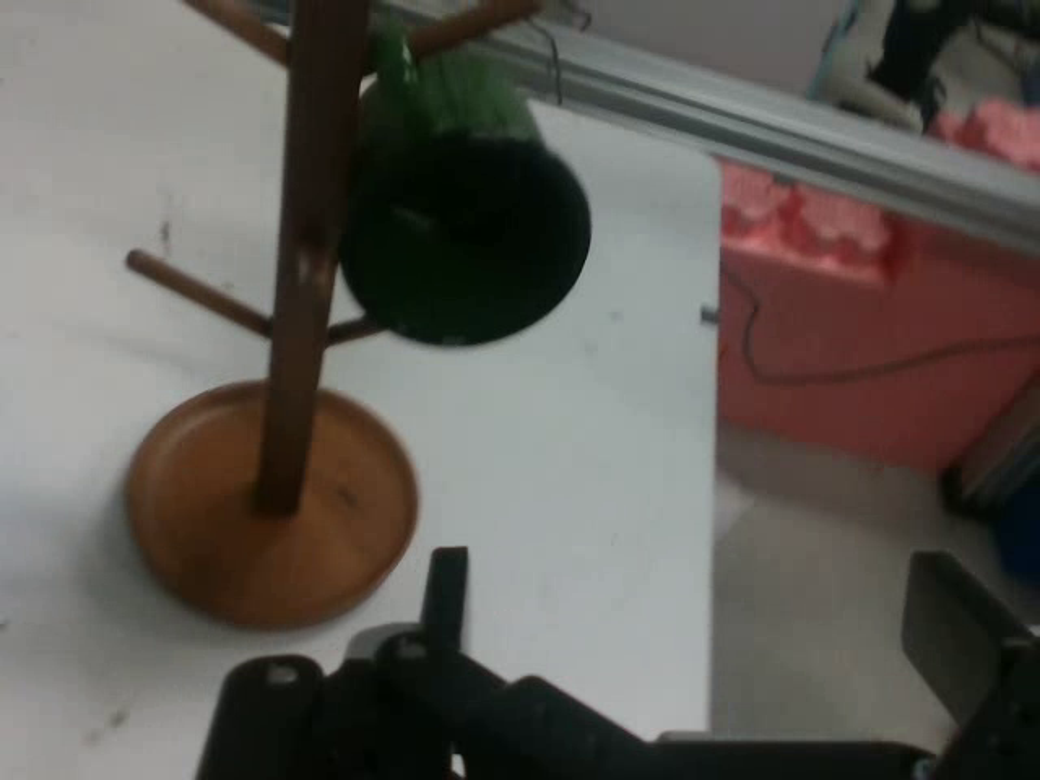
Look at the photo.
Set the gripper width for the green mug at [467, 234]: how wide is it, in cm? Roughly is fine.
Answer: Around 8 cm
